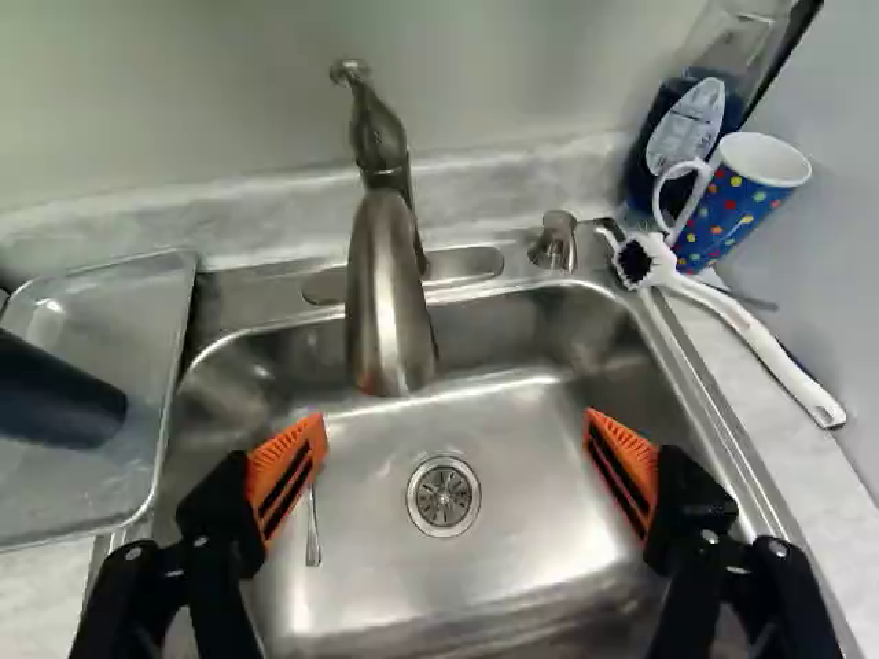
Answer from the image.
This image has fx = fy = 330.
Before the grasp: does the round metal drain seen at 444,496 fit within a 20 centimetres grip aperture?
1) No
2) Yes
2) Yes
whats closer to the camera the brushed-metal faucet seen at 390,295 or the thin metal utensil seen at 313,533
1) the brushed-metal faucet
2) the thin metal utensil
1) the brushed-metal faucet
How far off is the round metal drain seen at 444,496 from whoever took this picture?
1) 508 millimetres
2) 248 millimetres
1) 508 millimetres
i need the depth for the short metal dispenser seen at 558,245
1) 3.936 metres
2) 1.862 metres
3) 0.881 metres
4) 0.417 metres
4) 0.417 metres
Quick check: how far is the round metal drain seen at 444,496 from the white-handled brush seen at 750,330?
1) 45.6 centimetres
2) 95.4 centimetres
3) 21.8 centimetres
1) 45.6 centimetres
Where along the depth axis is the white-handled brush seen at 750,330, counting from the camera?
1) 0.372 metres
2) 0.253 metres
1) 0.372 metres
